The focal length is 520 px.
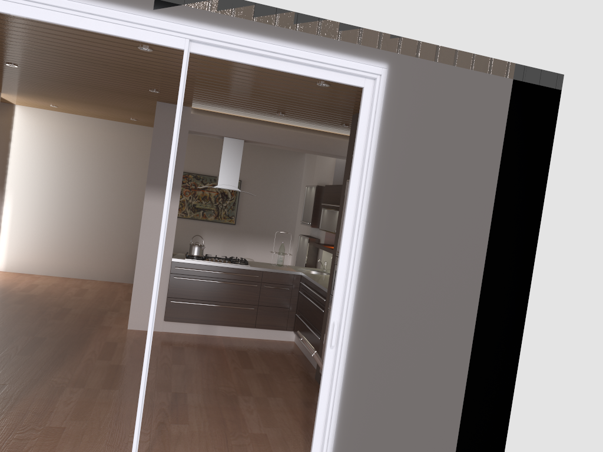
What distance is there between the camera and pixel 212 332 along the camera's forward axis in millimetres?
6411

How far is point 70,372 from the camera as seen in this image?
15.0 ft

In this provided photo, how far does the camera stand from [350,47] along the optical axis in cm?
302

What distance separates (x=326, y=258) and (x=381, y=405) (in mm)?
4047

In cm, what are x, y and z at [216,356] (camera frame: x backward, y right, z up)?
(-560, -91, -140)

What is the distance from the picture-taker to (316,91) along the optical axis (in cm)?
440

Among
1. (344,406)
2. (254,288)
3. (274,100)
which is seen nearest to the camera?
(344,406)

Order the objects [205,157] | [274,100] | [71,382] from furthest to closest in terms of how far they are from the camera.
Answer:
[205,157], [274,100], [71,382]

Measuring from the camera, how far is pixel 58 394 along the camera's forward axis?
409 cm

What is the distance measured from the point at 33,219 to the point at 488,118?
7694mm

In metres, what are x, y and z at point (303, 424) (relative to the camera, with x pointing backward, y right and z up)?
(-4.19, 0.02, -1.59)

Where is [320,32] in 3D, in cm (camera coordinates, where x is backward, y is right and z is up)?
(-297, 11, 110)

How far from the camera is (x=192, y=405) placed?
423 centimetres

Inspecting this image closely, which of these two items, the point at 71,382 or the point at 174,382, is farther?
the point at 174,382

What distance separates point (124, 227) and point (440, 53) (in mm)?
6989

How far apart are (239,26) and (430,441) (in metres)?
2.76

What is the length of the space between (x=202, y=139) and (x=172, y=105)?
2984 mm

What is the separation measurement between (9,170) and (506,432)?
8153mm

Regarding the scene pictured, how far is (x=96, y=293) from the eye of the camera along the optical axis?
7.85 metres

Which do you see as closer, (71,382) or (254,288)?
(71,382)

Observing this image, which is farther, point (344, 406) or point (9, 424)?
point (9, 424)

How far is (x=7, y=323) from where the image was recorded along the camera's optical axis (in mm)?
5723

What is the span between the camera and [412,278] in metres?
3.21
